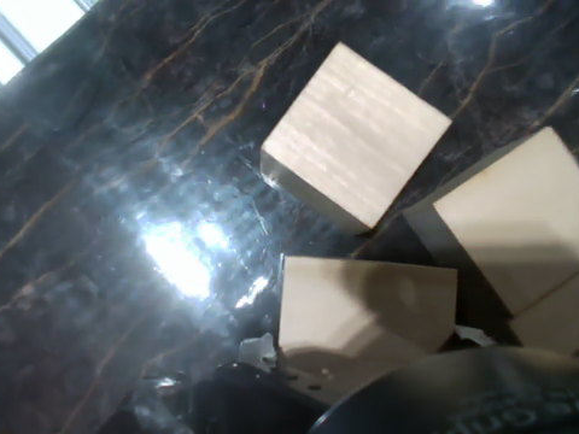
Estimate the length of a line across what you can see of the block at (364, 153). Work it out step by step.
Real size: about 5.9 cm
Opposite edges: (295, 102), (404, 183)
Size in pixels = sqrt((404 - 295)^2 + (183 - 102)^2) = 136 px
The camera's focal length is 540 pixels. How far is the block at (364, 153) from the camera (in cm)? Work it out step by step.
Depth = focal length * real size / size in pixels = 540 * 5.9 / 136 = 23.4 cm
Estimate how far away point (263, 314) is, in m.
0.290
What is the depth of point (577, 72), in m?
0.292
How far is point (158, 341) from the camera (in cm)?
29.0
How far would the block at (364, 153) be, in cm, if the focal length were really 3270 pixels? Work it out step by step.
Depth = focal length * real size / size in pixels = 3270 * 5.9 / 136 = 141.9 cm
